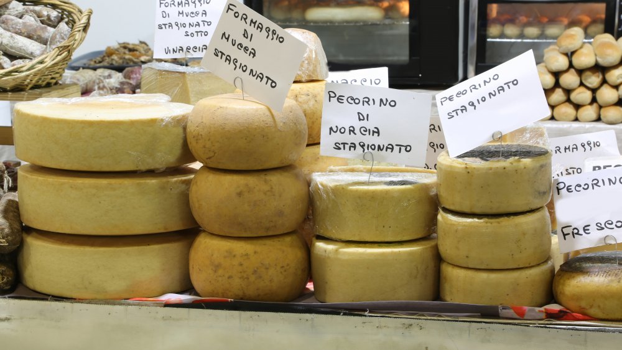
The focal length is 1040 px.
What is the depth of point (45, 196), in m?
1.686
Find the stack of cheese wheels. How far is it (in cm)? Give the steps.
Location: (248, 200)
Opposite edges: (241, 93), (254, 299)
Apparent size = √((254 − 241)² + (299 − 93)²) = 206 px
True size ≈ 32.6 cm
Depth = focal length × true size ÷ apparent size = 1040 × 32.6 ÷ 206 = 164.6 cm
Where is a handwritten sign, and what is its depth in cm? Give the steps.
Location: (374, 124)
Opposite edges: (322, 116), (427, 130)
Apparent size = √((427 − 322)² + (130 − 116)²) = 106 px
True size ≈ 17.2 cm
Depth = focal length × true size ÷ apparent size = 1040 × 17.2 ÷ 106 = 168.8 cm
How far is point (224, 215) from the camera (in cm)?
163.5
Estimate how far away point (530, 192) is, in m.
1.582
